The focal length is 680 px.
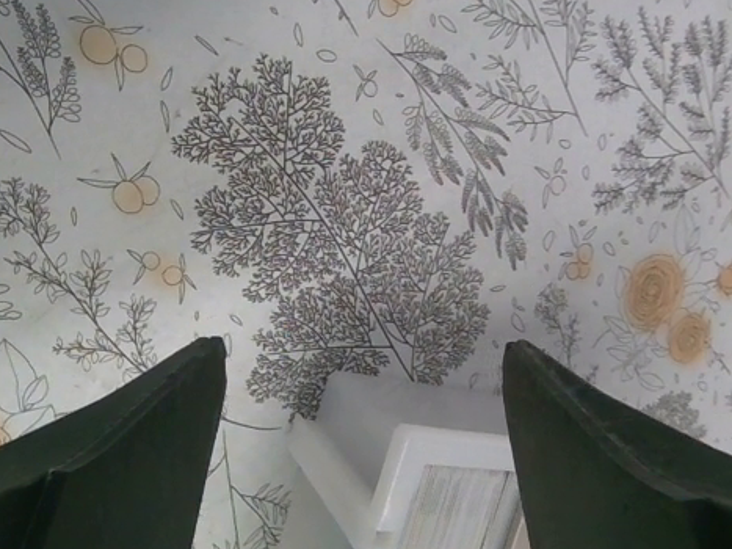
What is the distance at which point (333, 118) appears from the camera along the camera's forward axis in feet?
0.79

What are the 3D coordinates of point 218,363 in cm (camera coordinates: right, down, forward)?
(-3.3, 2.0, 15.0)

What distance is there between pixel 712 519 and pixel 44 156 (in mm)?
205

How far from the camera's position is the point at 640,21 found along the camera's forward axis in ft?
0.94

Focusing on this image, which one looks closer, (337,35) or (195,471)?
(195,471)

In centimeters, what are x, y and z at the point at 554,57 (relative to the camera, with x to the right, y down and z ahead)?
(7.7, -8.9, 27.3)

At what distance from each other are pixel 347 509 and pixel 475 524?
45 millimetres

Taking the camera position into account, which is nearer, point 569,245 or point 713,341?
point 569,245

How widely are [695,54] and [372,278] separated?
0.606 feet

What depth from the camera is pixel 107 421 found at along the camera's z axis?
97mm

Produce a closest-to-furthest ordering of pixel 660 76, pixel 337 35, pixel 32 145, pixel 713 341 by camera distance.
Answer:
pixel 32 145 → pixel 337 35 → pixel 660 76 → pixel 713 341

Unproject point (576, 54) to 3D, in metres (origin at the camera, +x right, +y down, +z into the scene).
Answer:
(0.087, -0.091, 0.277)

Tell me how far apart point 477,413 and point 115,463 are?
0.18m

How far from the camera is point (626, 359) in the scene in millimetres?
332

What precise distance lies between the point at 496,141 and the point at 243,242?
11.0 cm

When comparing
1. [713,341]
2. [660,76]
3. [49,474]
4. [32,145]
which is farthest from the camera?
[713,341]

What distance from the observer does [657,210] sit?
31.7cm

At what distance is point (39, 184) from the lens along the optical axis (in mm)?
209

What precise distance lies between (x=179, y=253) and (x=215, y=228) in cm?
1.5

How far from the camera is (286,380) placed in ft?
0.85

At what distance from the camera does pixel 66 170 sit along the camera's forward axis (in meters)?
0.21

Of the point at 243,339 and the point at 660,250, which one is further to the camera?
the point at 660,250

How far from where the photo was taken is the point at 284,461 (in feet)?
0.88
